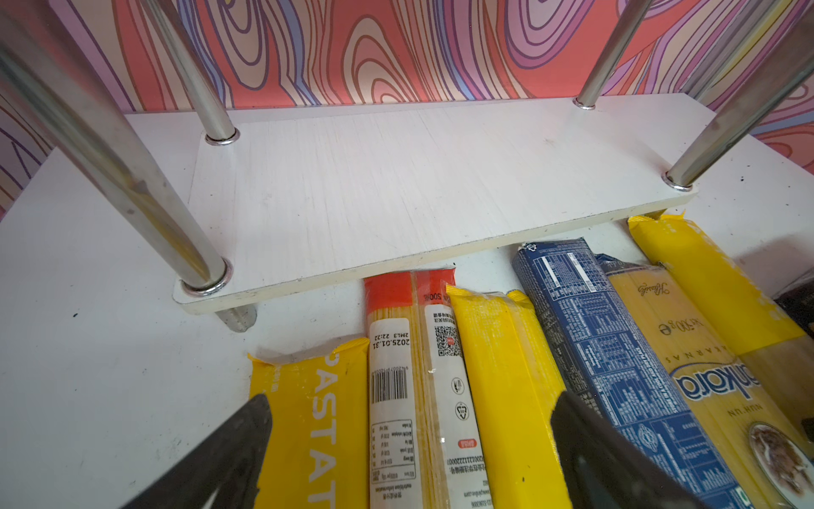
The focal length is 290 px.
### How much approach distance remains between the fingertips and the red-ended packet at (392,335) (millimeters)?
111 millimeters

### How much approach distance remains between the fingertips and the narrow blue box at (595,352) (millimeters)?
102 millimeters

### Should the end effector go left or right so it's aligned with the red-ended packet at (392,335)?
Left

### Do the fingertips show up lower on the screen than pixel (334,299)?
Yes

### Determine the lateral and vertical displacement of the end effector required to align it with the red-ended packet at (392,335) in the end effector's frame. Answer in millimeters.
Left: 11 millimeters, down: 71 millimeters

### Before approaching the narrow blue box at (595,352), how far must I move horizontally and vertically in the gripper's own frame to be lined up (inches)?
Right: 5.8 inches, down: 3.2 inches

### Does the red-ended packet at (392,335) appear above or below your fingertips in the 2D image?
Above

